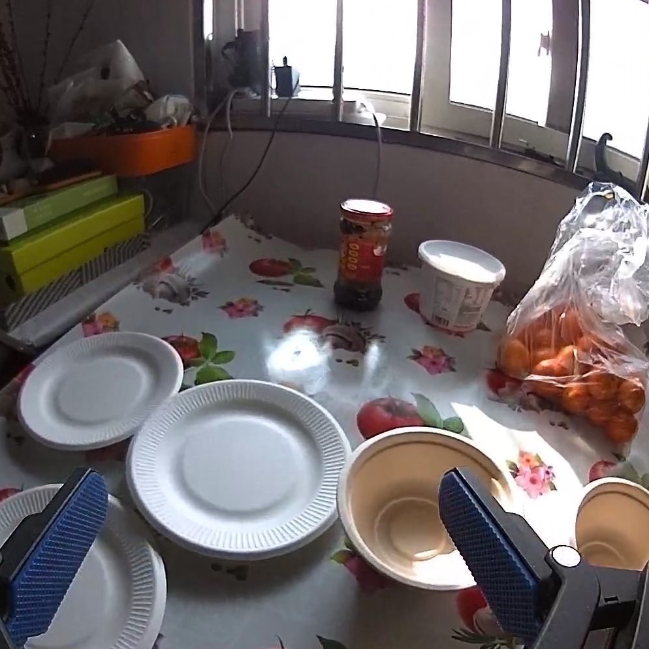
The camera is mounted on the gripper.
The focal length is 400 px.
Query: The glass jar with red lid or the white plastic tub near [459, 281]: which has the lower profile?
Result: white plastic tub
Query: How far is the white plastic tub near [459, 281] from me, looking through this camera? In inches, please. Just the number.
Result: 17.0
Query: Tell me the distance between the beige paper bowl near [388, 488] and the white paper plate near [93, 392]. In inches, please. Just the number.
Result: 11.5
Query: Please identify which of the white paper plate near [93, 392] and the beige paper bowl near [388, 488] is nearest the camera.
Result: beige paper bowl
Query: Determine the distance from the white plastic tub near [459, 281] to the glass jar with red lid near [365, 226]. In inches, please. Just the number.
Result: 5.1
